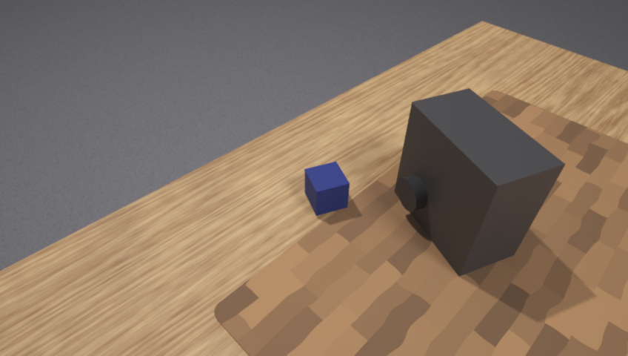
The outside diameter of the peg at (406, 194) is 3.1 cm.
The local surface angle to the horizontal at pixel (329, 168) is 0°.
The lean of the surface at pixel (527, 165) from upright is 90°.
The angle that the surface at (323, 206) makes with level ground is 90°.
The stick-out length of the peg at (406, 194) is 1.2 cm.
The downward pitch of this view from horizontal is 44°.
